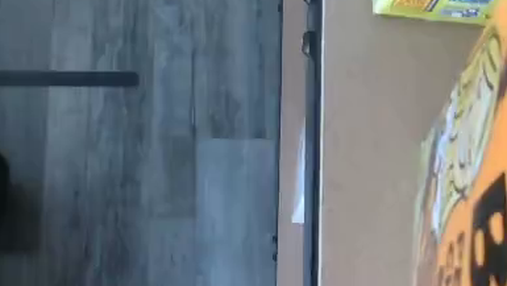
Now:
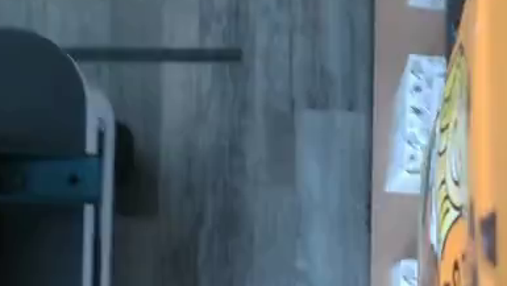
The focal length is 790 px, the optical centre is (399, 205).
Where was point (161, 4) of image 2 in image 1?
[50, 25]
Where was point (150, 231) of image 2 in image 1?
[30, 269]
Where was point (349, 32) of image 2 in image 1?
[256, 56]
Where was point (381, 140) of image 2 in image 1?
[287, 168]
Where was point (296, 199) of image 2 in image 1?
[196, 233]
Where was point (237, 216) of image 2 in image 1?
[129, 252]
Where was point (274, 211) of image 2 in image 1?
[171, 246]
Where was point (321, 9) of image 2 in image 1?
[226, 33]
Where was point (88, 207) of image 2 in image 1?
out of view
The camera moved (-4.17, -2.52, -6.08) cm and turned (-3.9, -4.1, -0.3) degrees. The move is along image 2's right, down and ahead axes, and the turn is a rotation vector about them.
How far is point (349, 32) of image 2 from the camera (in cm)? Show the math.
In image 1: (256, 56)
Lens distortion: small
Without the rotation = (256, 56) rotated by (3.9, 4.1, 0.3) degrees = (313, 1)
Parallax in x = 313 − 349 = -36 px
Pixels from centre = 313 − 399 = -86 px
Depth = (focal length × move right − pixels from centre × move ahead) / parallax = (790 × (-4.17) − (-86) × (-6.08)) / (-36) = (-3294.3 − 522.88) / (-36) = -3817.18 / (-36) = 106.0 cm
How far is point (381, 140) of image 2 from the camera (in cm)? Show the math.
In image 1: (287, 168)
Lens distortion: small
Without the rotation = (287, 168) rotated by (3.9, 4.1, 0.3) degrees = (344, 114)
Parallax in x = 344 − 381 = -37 px
Pixels from centre = 344 − 399 = -55 px
Depth = (focal length × move right − pixels from centre × move ahead) / parallax = (790 × (-4.17) − (-55) × (-6.08)) / (-37) = (-3294.3 − 334.4) / (-37) = -3628.7 / (-37) = 98.1 cm
